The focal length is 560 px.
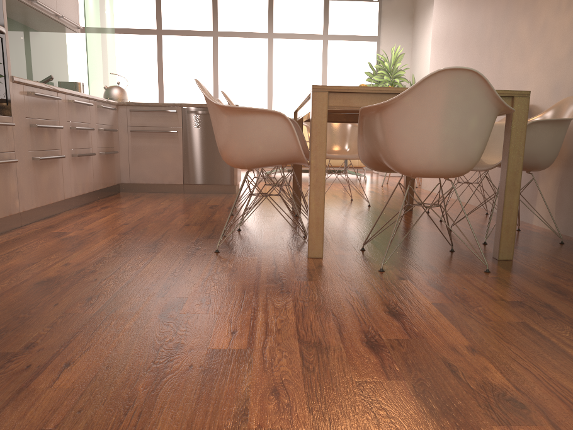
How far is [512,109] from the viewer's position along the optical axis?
95.5 inches

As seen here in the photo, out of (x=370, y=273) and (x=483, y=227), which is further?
(x=483, y=227)

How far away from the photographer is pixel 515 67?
14.6 feet

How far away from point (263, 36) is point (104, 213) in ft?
23.8

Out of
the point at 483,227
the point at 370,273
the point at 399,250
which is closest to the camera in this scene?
the point at 370,273

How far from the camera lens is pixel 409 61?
10730 millimetres

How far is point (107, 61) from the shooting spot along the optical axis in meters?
7.94

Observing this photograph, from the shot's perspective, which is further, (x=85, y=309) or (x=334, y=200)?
(x=334, y=200)

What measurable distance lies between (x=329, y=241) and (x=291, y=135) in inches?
28.9

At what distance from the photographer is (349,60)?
10.7 metres

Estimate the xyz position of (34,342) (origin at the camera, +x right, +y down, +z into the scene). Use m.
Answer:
(-0.70, 0.35, 1.53)

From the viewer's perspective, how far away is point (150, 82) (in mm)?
10640

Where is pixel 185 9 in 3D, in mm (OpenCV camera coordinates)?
(-1837, -3730, 10496)

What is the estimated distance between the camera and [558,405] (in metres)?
1.20

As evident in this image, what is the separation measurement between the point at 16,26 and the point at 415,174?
416cm

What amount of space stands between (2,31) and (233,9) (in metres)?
7.82

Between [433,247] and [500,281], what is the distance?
0.75 metres

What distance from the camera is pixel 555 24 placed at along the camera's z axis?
12.6 feet

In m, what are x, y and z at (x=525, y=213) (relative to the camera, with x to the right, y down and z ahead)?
(1.79, -0.01, 4.15)

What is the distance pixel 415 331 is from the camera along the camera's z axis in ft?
5.46

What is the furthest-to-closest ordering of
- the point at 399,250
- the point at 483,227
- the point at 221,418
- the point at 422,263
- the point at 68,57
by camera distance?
the point at 68,57
the point at 483,227
the point at 399,250
the point at 422,263
the point at 221,418

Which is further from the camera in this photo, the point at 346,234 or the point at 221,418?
the point at 346,234

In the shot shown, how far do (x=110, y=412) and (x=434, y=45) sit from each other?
639 centimetres
